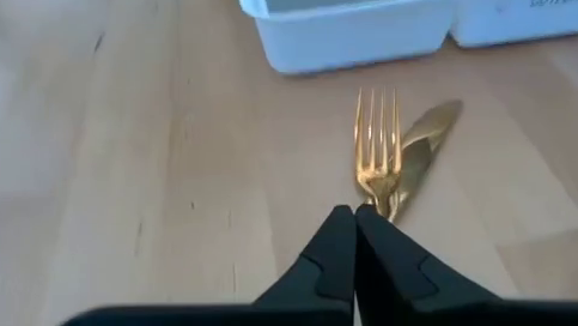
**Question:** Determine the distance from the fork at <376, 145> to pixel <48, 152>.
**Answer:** 17.8 cm

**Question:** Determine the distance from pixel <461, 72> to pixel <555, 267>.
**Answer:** 12.9 cm

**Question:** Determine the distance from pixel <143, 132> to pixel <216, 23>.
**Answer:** 11.1 cm

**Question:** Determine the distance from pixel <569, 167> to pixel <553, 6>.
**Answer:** 10.3 cm

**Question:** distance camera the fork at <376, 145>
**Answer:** 20.5 cm

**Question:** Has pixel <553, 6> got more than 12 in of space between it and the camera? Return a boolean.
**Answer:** false

